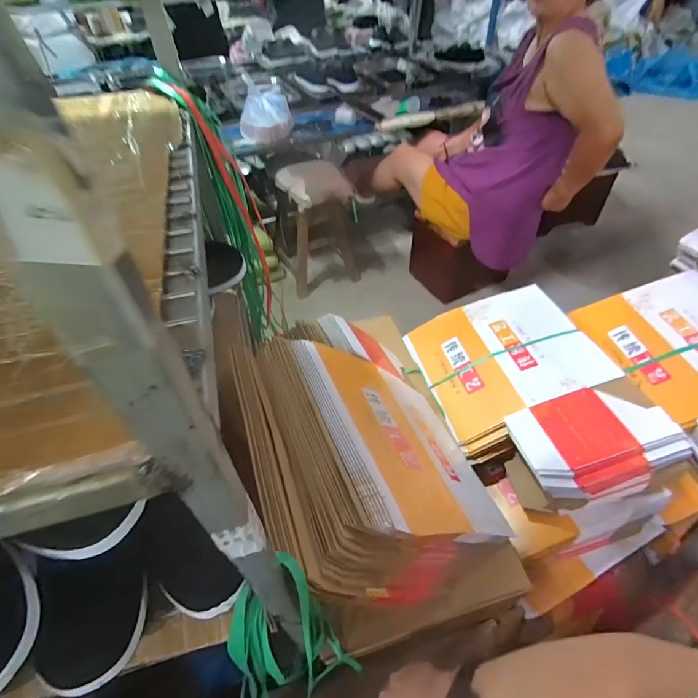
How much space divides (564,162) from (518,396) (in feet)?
3.052

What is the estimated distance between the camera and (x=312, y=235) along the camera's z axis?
72.92 inches

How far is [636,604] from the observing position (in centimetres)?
87.7

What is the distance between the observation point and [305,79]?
1.795m

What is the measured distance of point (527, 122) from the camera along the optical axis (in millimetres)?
1220

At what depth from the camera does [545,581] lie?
2.566ft

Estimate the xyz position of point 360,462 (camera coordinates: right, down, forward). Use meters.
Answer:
(0.013, 0.120, 0.428)

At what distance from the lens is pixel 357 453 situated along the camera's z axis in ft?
1.432

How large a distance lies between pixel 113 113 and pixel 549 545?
2.905ft

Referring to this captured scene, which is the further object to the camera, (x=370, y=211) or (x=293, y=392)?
(x=370, y=211)

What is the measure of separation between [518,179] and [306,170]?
757mm

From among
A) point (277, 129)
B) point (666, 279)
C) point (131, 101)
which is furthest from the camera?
point (277, 129)

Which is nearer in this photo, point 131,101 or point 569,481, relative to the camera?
point 131,101

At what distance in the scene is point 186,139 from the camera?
387 millimetres

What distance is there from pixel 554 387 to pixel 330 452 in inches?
19.44

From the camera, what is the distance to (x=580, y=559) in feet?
2.577

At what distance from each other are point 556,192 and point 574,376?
0.864m

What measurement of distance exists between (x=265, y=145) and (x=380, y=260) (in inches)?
29.60

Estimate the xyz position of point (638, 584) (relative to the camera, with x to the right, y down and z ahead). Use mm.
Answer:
(643, 522, 896)

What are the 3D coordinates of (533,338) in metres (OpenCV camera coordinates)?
(0.373, -0.020, 0.815)

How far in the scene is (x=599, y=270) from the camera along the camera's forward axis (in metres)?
1.745

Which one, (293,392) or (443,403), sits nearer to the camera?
(293,392)

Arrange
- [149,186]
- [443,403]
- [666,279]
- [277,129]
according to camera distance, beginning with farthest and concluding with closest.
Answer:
[277,129] → [666,279] → [443,403] → [149,186]
